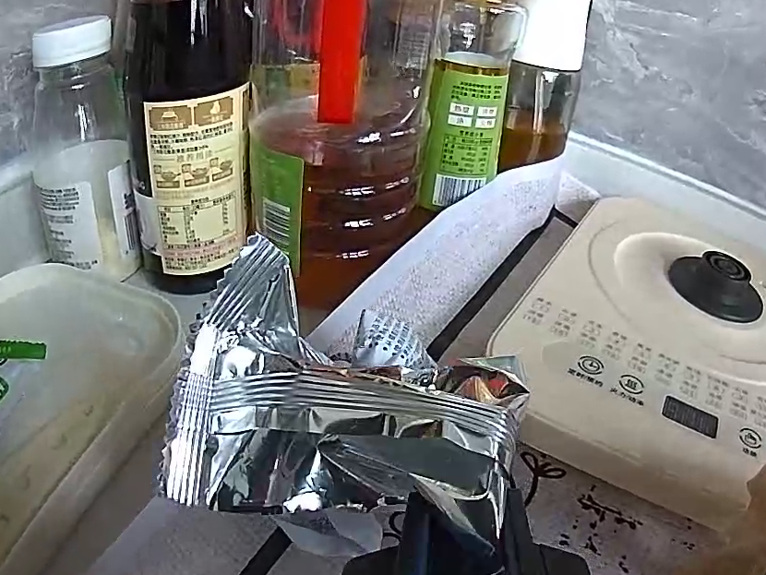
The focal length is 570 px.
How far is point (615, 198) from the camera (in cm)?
34.7
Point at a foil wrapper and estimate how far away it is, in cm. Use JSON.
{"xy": [293, 430], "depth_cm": 11.9}
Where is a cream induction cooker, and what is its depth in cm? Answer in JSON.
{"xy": [678, 355], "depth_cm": 23.7}
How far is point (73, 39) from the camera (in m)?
0.17
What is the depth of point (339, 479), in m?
0.12
